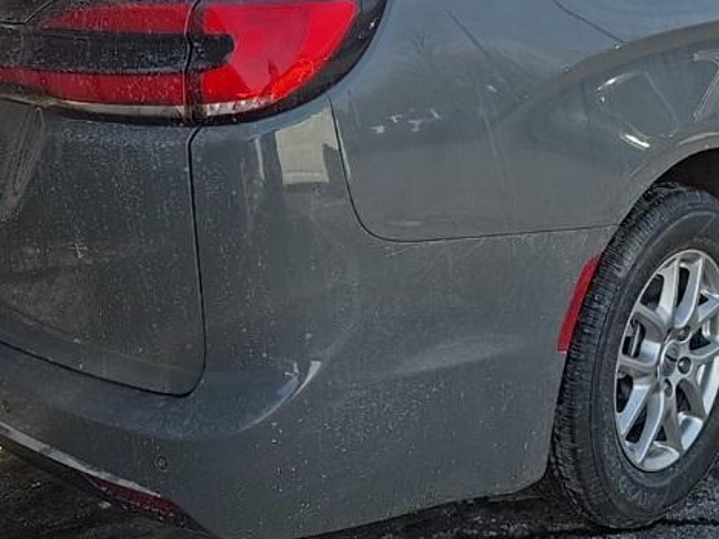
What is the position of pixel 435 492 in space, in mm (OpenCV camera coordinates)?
(155, 437, 2056)

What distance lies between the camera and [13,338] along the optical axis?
6.87ft

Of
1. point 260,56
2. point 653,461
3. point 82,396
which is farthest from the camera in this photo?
point 653,461

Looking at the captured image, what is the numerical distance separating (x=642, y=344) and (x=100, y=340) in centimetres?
123

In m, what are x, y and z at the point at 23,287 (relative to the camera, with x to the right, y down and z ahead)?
(-0.64, 0.03, 2.02)

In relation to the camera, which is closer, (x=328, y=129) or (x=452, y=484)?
(x=328, y=129)

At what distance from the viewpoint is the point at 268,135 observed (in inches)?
64.1

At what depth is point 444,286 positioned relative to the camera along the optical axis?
1.86 meters

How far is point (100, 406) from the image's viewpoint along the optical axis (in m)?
1.90

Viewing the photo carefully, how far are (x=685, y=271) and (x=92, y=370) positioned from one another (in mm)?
1388

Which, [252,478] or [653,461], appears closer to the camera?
[252,478]

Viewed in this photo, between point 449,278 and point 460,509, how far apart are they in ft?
3.42

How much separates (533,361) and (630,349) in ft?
1.38

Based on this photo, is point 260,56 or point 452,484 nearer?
point 260,56

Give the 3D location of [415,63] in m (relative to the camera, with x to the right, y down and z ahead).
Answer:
(0.10, -0.36, 1.72)

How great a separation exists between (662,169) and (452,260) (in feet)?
2.03

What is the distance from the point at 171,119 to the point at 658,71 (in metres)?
1.07

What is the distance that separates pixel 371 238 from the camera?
175 centimetres

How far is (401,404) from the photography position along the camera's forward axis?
191 centimetres

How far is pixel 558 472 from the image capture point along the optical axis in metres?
2.31

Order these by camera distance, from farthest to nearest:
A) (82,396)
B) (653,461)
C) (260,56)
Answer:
(653,461)
(82,396)
(260,56)

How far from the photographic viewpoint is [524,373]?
6.72ft

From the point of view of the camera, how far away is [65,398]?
196 centimetres
